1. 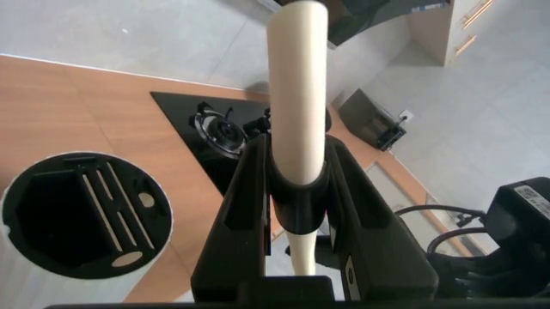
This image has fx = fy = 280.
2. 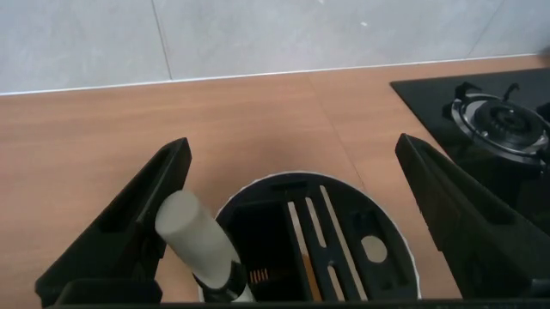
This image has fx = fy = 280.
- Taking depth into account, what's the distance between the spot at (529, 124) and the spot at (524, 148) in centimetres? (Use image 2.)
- That's roughly 5.6 cm.
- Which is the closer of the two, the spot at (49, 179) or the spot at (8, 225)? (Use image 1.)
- The nearer one is the spot at (8, 225).
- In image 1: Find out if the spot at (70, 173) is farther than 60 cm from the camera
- nope
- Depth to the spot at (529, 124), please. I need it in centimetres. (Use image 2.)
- The spot at (529, 124) sits about 48.4 cm away.
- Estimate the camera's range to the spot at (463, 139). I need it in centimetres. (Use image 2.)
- Approximately 49.1 cm.
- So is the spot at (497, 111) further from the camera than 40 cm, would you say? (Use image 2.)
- yep
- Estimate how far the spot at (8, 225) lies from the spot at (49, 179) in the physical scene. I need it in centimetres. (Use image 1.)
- Approximately 5.2 cm.
